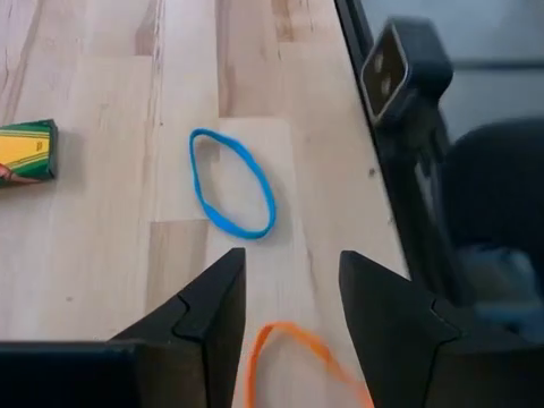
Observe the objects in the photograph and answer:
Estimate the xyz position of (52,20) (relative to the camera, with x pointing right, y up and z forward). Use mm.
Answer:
(-159, 133, 259)

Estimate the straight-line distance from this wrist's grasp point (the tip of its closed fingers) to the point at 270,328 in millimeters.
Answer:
74

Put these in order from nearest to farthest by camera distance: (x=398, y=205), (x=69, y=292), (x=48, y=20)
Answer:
(x=69, y=292)
(x=398, y=205)
(x=48, y=20)

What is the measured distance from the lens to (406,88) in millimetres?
194

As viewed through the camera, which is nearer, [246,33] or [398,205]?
[398,205]

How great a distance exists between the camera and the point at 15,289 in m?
0.17

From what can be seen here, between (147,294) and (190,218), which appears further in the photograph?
(190,218)

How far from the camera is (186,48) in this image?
25.8cm

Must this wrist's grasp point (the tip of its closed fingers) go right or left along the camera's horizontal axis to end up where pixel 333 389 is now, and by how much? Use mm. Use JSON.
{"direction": "right", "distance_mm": 22}

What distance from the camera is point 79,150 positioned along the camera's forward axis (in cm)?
21.1

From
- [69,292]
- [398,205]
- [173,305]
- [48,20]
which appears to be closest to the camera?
[173,305]

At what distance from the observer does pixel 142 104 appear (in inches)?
9.07

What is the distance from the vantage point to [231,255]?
0.10 m

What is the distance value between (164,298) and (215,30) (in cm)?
19.8

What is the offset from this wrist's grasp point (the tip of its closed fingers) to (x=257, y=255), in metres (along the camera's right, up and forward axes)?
(-0.014, -0.007, 0.082)

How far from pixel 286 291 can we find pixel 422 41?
0.15 metres

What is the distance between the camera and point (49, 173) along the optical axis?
19.5cm

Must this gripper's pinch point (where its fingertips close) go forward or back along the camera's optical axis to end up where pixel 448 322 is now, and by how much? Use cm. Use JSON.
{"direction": "back", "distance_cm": 4.5}

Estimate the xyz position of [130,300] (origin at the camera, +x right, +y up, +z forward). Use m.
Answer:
(-0.068, -0.047, 0.174)

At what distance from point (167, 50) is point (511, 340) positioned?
260 mm

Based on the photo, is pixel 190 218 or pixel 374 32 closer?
pixel 190 218

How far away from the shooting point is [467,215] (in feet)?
0.67

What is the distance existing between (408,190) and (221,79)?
0.458 ft

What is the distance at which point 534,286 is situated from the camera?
198 mm

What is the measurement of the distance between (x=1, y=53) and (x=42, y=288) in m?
0.17

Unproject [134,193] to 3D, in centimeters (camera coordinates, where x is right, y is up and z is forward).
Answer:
(-7.7, 0.6, 20.1)

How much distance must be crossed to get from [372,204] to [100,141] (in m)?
0.16
